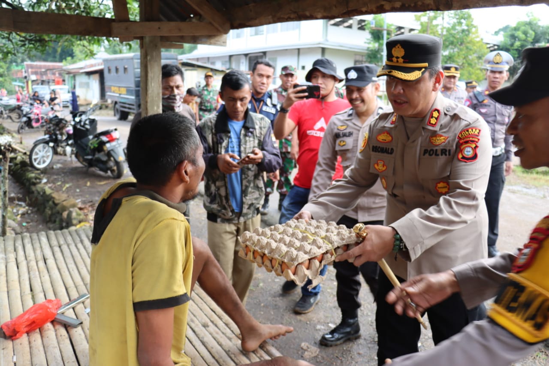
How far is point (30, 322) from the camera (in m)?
2.604
